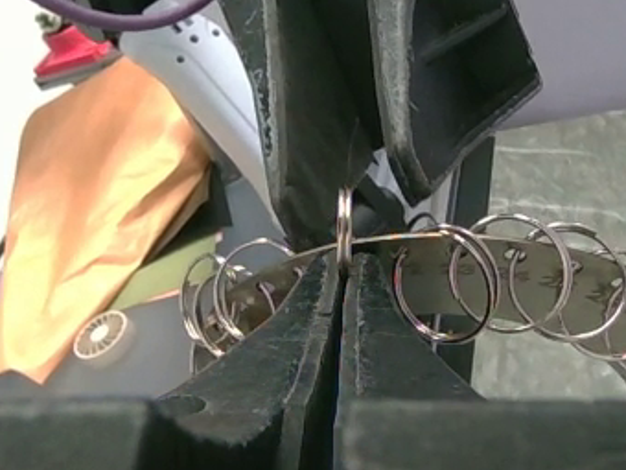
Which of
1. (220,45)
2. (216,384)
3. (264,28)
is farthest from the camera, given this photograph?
(220,45)

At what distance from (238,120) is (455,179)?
12.26 inches

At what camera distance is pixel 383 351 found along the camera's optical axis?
93 millimetres

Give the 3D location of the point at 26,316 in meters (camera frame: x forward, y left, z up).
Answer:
(0.821, 0.310, -0.086)

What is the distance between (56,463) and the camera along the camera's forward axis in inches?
1.34

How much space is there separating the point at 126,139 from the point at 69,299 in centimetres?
23.3

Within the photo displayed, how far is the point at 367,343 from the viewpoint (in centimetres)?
9.5

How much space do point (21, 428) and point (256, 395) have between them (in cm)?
4.6

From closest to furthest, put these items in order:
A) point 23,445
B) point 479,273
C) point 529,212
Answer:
point 23,445, point 479,273, point 529,212

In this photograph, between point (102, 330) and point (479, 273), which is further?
point (102, 330)

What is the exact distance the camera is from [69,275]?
85.1cm

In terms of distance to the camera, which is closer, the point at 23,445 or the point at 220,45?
the point at 23,445

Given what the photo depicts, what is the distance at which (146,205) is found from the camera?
0.89 metres

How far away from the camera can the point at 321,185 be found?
0.548ft

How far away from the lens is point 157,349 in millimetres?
751

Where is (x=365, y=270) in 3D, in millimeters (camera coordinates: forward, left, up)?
(131, -10, -6)

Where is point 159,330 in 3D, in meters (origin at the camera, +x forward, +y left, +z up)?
(0.772, 0.157, -0.097)

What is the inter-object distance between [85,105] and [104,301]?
12.78 inches

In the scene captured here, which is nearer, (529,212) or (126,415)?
(126,415)

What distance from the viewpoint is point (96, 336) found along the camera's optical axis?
779 millimetres

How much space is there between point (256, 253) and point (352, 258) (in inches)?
26.51

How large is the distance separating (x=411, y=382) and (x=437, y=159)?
8.1 cm

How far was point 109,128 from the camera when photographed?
97.6cm
